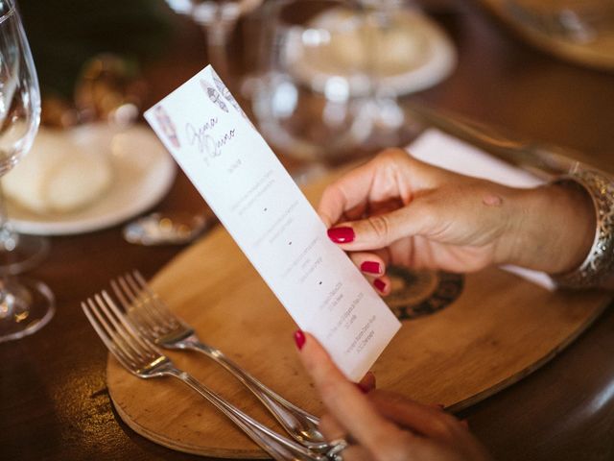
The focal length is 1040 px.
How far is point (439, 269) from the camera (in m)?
0.726
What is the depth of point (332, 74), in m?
0.978
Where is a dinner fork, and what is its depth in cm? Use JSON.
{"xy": [186, 338], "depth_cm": 65.7}
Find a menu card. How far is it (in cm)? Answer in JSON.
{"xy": [271, 221], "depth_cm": 58.1}
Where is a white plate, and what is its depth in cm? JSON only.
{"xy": [124, 191], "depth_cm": 81.3}
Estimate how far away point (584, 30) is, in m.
1.063
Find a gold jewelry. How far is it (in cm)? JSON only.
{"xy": [602, 232], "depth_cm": 68.3}
